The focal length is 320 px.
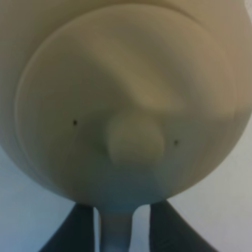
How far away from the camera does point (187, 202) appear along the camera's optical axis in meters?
0.208

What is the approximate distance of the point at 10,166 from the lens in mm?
183

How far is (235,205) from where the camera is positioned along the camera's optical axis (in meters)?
0.213

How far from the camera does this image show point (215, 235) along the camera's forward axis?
0.226 meters

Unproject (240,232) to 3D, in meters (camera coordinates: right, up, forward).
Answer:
(0.078, -0.073, 0.226)

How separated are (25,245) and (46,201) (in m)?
0.044

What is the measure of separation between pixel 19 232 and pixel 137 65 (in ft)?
0.574

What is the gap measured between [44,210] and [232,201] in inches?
4.77

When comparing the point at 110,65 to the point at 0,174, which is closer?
the point at 110,65

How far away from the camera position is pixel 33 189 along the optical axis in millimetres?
194

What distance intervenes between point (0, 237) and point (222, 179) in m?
0.150

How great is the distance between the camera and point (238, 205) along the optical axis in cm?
21.3

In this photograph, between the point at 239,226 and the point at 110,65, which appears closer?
the point at 110,65

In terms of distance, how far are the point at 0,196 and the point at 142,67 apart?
15.2cm

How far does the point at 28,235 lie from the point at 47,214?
0.079 ft

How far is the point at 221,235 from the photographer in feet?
0.743

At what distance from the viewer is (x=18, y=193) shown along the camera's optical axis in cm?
19.5

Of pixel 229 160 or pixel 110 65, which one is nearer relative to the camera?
pixel 110 65

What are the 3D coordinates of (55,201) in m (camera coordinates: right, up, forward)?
(-0.045, -0.047, 0.200)

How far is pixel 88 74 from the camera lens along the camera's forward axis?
79 mm

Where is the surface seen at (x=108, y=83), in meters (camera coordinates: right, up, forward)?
(-0.005, 0.011, 0.079)
